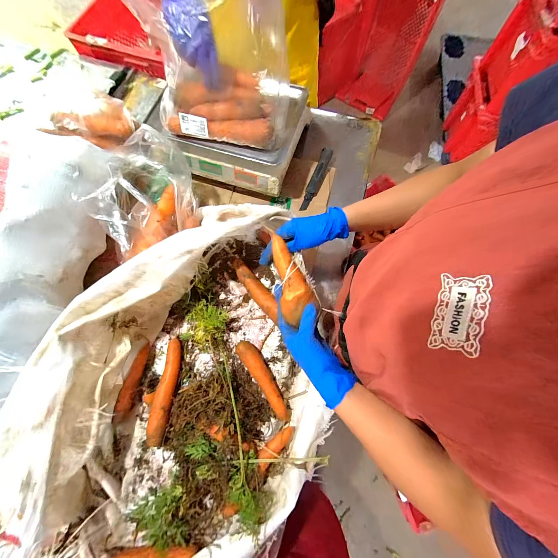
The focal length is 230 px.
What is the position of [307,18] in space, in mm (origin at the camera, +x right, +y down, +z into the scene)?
(70, -629, 566)

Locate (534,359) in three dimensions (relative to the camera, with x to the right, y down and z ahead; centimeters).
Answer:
(15.1, 4.8, 13.9)

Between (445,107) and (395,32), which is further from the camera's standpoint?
(445,107)

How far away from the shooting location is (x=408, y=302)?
21.5 centimetres

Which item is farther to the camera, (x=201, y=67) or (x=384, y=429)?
(x=201, y=67)

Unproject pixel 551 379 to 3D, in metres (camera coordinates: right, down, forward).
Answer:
(0.154, 0.057, 0.132)

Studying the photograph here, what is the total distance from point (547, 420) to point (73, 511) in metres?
0.668

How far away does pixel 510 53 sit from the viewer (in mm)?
1032

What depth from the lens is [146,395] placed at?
46.4 cm

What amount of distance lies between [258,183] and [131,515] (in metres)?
0.694

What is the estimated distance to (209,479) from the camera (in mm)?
415

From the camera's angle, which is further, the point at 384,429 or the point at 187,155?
the point at 187,155

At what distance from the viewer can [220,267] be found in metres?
0.573

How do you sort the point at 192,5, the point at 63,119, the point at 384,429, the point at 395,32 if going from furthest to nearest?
1. the point at 395,32
2. the point at 63,119
3. the point at 192,5
4. the point at 384,429

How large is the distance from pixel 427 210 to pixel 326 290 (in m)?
0.329

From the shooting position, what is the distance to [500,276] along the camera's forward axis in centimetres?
16.3

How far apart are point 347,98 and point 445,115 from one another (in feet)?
2.138

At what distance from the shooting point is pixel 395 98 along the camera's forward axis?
1.743 meters

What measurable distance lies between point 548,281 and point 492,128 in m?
1.450

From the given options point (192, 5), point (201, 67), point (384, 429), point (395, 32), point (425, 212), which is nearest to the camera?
point (425, 212)

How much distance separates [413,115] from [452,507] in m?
2.154

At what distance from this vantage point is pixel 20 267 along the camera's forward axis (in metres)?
0.388

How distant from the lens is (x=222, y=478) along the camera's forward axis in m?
0.407
